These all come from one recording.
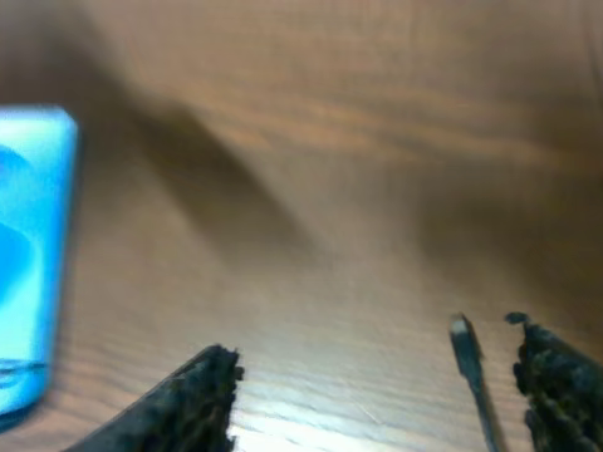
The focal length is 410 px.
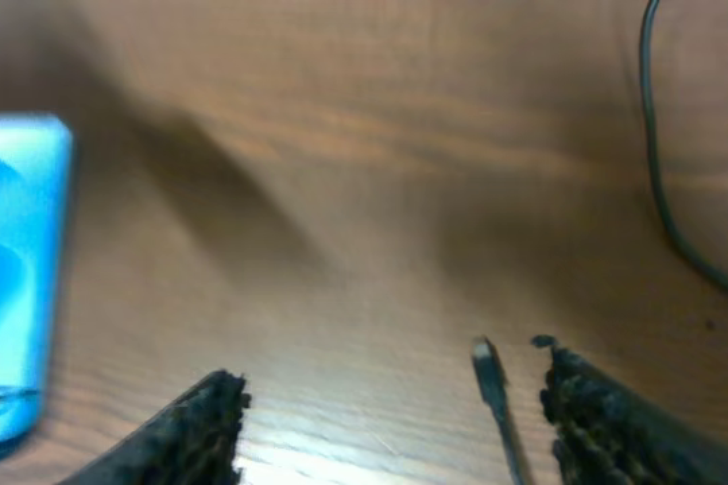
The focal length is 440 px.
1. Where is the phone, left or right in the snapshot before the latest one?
left
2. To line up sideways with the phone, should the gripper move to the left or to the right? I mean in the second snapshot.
left
